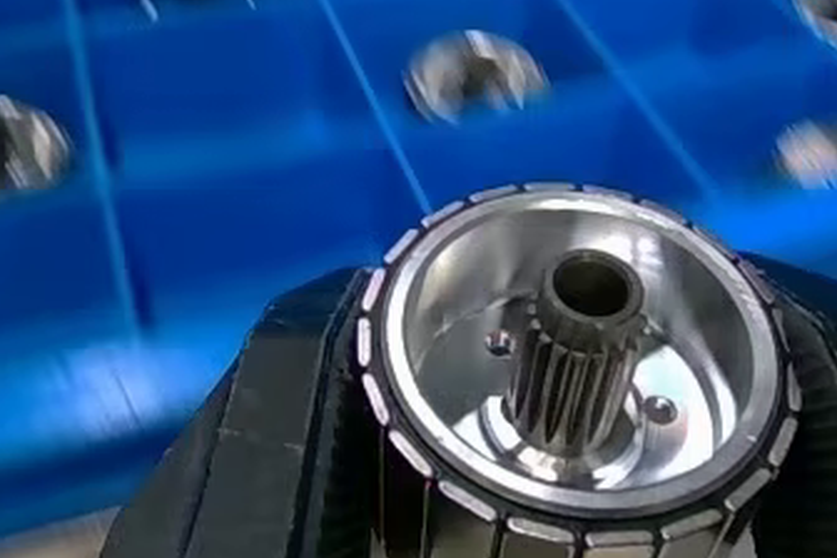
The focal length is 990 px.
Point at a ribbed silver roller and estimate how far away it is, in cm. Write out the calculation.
Pixel: (579, 387)
Endpoints: (382, 440), (795, 387)
Size in the image = √((795 − 382)² + (440 − 387)²) = 416 px
Actual size ≈ 3.3 cm
Depth = focal length × actual size / size in the image = 990 × 3.3 / 416 = 7.9 cm
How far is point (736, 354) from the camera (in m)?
0.079
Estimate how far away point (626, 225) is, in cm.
8.8
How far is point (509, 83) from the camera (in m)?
0.227
